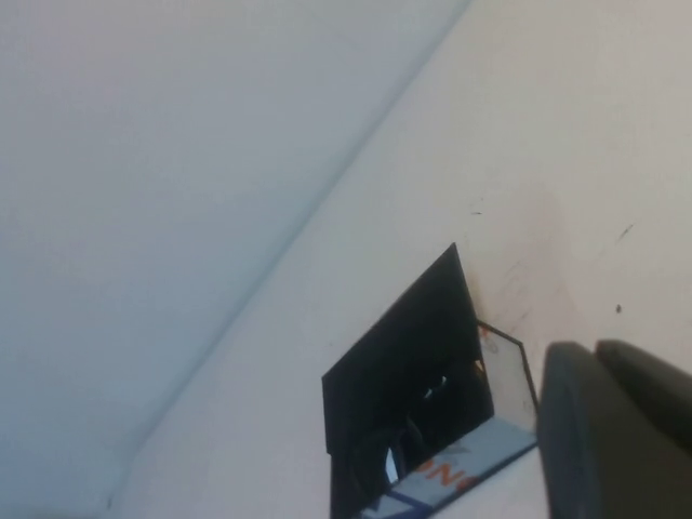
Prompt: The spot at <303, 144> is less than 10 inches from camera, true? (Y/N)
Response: N

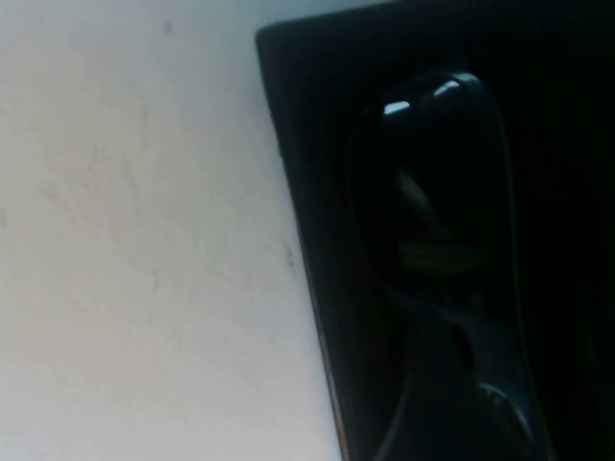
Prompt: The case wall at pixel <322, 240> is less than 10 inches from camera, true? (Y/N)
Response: Y

